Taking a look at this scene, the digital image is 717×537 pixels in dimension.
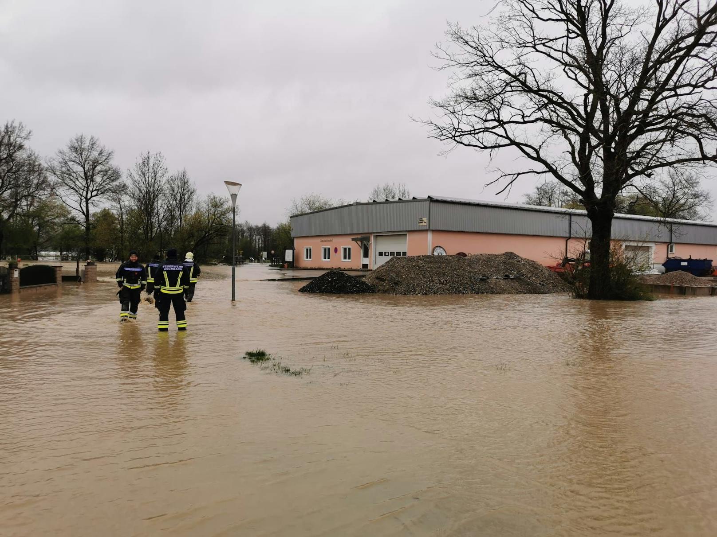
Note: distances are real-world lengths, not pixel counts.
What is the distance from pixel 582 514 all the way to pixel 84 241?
3812cm

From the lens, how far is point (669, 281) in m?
28.5

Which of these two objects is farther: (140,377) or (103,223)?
(103,223)

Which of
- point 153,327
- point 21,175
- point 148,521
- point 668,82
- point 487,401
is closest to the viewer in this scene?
point 148,521

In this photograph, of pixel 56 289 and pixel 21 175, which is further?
pixel 21 175

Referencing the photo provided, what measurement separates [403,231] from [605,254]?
72.0 feet

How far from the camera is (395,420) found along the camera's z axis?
5023 mm

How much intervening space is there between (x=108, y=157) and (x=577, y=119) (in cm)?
3612

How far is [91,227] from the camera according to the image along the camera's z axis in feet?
150

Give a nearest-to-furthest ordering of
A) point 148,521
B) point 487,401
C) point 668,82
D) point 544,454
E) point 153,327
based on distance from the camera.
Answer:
point 148,521
point 544,454
point 487,401
point 153,327
point 668,82

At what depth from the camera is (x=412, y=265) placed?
2539 centimetres

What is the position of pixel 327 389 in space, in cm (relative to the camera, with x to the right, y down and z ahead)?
(-37, 144, 611)

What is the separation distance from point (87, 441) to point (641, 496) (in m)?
4.32

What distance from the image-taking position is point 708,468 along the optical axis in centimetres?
396

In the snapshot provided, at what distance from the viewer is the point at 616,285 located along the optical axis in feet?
68.5

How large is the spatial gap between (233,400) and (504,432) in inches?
112

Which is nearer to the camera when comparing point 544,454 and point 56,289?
point 544,454

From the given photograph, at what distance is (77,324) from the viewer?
11430mm

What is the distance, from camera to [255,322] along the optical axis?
1216 centimetres

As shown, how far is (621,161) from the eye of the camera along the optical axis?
18.7m

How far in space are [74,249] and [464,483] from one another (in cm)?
3956

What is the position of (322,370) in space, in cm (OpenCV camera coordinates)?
(-50, 142, 712)

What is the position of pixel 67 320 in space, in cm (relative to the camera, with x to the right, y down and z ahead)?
(-694, 123, 1219)
